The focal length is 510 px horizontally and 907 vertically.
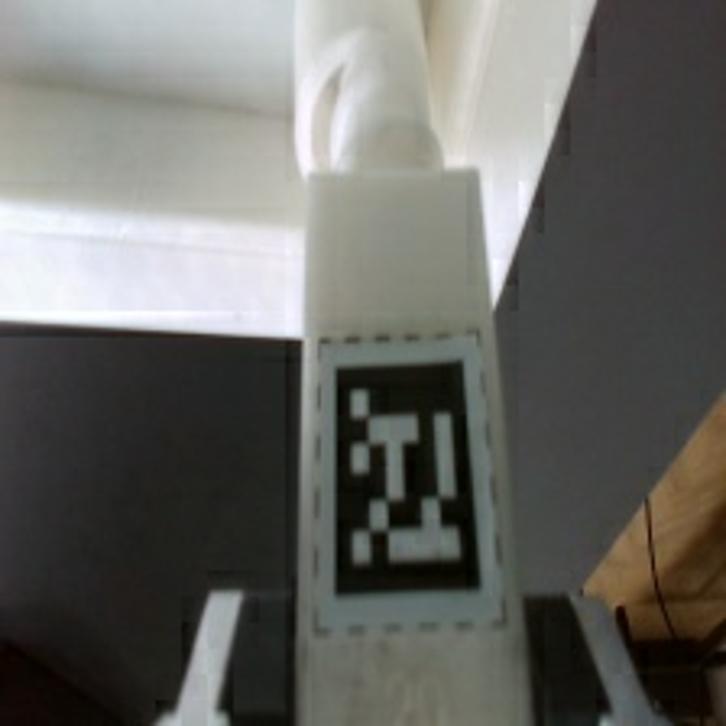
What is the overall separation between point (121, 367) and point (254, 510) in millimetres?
82

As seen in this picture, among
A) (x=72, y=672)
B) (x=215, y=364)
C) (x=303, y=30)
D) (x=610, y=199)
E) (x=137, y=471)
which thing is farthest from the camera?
(x=72, y=672)

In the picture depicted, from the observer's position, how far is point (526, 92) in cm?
12.2

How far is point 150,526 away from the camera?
255 mm

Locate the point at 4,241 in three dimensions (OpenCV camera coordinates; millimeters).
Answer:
(-93, -17, 131)

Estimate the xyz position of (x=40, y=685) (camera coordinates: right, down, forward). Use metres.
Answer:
(-0.207, 0.117, 0.323)

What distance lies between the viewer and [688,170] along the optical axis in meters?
0.175

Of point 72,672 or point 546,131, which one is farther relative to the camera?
point 72,672

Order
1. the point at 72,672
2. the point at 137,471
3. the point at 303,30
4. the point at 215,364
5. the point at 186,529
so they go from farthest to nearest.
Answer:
the point at 72,672 → the point at 186,529 → the point at 137,471 → the point at 215,364 → the point at 303,30

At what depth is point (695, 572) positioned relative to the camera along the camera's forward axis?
203.6cm

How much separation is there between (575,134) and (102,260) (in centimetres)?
14.1

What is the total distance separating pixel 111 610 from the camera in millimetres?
297

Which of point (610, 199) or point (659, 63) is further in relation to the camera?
point (610, 199)

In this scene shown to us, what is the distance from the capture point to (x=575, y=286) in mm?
199

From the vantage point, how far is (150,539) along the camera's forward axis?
26.2 centimetres

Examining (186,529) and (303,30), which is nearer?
(303,30)

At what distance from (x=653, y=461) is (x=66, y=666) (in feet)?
1.176

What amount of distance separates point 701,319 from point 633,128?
0.081 meters

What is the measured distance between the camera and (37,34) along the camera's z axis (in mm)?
132

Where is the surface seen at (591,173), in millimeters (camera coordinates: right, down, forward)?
(75, -35, 173)

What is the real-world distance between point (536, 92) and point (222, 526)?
19.9 centimetres

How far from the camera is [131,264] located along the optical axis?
0.445 ft

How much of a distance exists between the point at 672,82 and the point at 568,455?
127 mm
